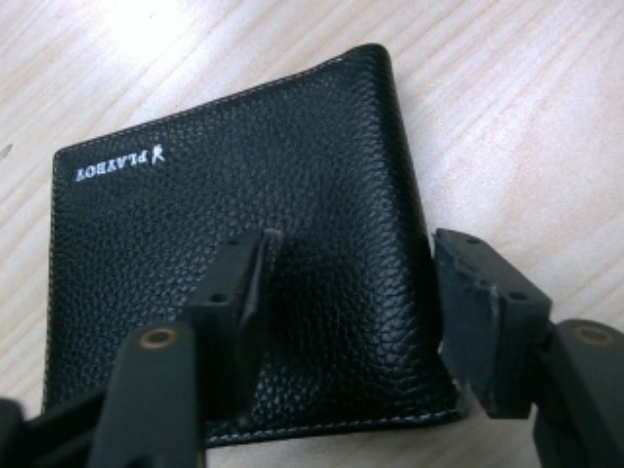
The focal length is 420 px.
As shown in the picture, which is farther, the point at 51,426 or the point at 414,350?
the point at 414,350

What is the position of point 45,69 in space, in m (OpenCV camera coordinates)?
(-0.108, -0.067, 0.172)

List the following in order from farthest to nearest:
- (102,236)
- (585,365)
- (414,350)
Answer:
(102,236) > (414,350) > (585,365)

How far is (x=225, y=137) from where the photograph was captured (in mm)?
126

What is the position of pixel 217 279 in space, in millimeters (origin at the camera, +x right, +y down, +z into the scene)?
(-17, 8, 77)

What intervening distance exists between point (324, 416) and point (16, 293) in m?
0.12

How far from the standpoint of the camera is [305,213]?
113 millimetres

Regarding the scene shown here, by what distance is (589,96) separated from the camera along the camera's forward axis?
0.11m

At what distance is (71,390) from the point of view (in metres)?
0.11

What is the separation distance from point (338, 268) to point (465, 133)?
0.05m

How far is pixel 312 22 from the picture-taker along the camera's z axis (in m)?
0.14

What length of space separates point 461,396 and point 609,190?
6.4 centimetres

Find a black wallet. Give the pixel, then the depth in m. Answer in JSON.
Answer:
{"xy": [190, 219], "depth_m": 0.124}

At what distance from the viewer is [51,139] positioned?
0.534ft

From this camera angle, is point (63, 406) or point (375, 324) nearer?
point (63, 406)

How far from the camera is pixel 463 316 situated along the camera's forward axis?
7.7cm

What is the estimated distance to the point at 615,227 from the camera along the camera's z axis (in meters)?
0.10

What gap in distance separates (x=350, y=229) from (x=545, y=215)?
5.1 centimetres
